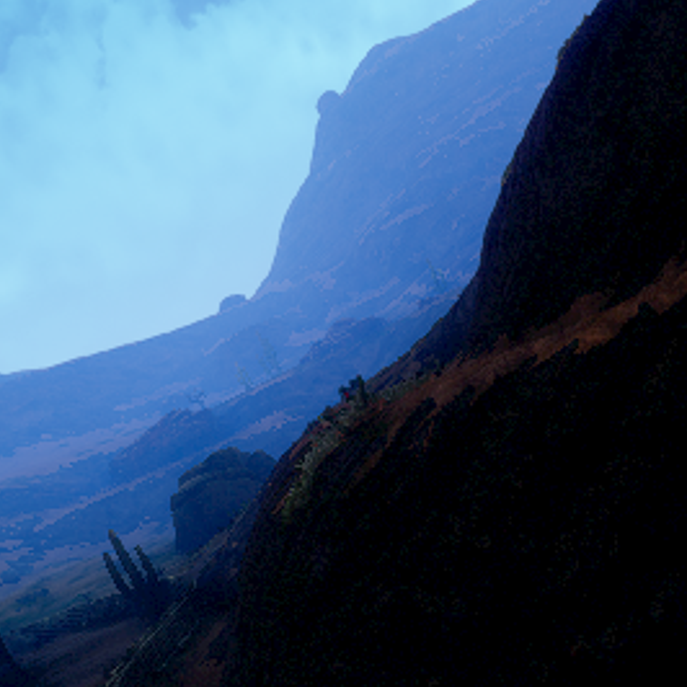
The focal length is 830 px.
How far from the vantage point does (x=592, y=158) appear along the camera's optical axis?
7.76 metres

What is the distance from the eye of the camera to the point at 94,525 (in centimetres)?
8027

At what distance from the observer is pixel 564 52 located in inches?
382

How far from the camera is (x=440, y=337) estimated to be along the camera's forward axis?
28.0 metres

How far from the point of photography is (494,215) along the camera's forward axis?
51.1 ft

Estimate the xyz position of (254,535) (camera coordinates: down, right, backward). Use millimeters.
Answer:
(2344, -1037, -9829)

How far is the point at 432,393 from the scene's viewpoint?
681cm

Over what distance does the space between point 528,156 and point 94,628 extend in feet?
98.7

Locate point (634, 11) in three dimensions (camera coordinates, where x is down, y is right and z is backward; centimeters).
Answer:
(-289, 264, -774)

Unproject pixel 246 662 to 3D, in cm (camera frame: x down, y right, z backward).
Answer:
(325, -97, -811)

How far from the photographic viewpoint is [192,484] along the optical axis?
5824cm

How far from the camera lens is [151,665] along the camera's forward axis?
61.1 ft

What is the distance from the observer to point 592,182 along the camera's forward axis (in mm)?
7649
